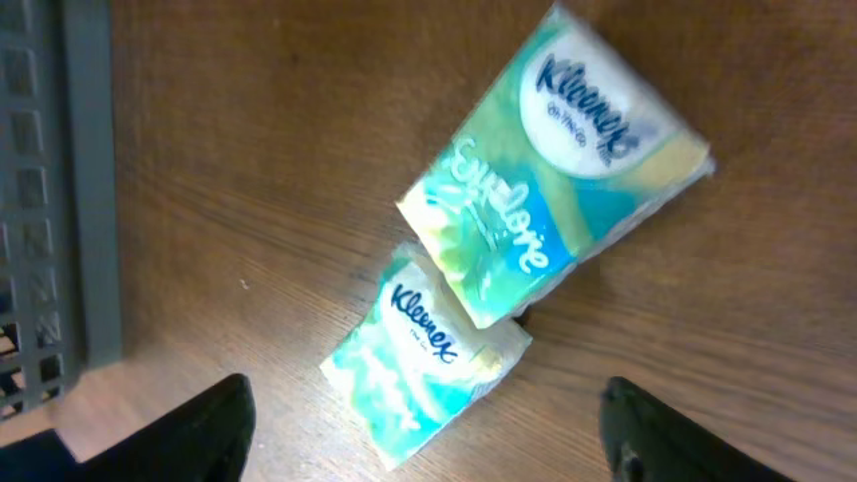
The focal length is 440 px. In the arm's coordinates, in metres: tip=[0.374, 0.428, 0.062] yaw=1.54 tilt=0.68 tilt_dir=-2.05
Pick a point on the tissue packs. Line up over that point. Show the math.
Tissue packs: at (537, 229)
Where the gripper would land: (519, 332)
Error right in the picture ≈ 0.010 m
Error up in the picture ≈ 0.034 m
Picture right, in the arm's axes = (cos(yaw), sin(yaw)) = (cos(1.54), sin(1.54)) = (0.031, 1.000)
Picture up, in the arm's axes = (-sin(yaw), cos(yaw)) = (-1.000, 0.031)
Move = error right * picture right + error up * picture up = 0.010 * (0.031, 1.000) + 0.034 * (-1.000, 0.031) = (-0.034, 0.011) m
New position = tip + move = (0.374, 0.428) + (-0.034, 0.011) = (0.340, 0.439) m
Length of the move = sqrt((-0.034)^2 + 0.011^2) = 0.036 m
Lined up before the move (within 0.02 m)? 0.036 >= 0.02, so no
